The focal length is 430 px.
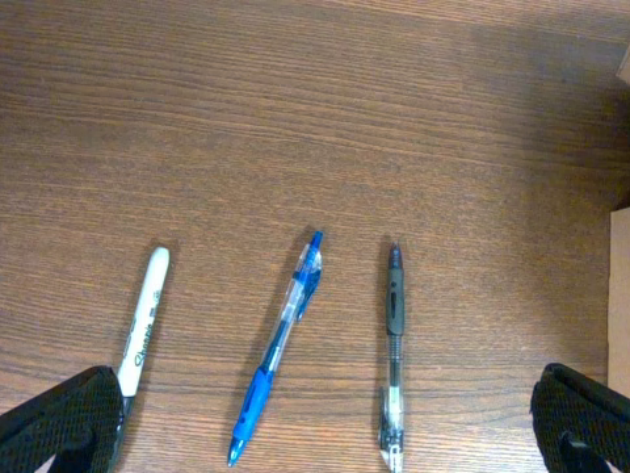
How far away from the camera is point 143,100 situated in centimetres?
28.3

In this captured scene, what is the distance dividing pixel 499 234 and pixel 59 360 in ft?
0.931

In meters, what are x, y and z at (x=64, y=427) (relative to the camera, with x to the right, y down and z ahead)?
(-0.045, 0.035, 0.078)

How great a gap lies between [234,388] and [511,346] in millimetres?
176

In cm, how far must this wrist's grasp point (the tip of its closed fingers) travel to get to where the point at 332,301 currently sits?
17.2

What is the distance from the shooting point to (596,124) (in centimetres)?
29.3

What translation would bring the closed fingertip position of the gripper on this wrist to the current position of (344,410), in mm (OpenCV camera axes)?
(15, 72, 162)

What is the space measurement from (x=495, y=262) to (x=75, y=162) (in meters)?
0.278

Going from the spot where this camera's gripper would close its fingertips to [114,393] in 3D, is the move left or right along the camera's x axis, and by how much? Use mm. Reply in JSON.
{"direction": "left", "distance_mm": 48}

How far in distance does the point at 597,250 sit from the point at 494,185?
0.083 metres

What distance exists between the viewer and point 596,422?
72 mm

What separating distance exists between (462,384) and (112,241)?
0.235m

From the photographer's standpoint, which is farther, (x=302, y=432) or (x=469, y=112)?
(x=469, y=112)

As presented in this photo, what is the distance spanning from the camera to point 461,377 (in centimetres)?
26.3

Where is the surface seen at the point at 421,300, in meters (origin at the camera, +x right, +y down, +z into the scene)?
(0.068, 0.041, 0.270)

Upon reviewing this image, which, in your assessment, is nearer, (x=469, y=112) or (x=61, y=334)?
(x=61, y=334)

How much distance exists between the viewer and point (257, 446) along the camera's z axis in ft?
0.828

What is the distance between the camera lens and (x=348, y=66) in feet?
0.960

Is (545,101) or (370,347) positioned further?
(545,101)

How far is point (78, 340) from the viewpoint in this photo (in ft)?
0.846

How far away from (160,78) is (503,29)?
0.244 meters

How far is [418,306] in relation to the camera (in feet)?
0.882

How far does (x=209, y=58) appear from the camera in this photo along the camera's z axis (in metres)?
0.290

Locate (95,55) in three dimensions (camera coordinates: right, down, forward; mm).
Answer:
(-145, -119, 287)

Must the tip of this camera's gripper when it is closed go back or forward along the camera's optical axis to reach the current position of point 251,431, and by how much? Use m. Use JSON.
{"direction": "forward", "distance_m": 0.152}
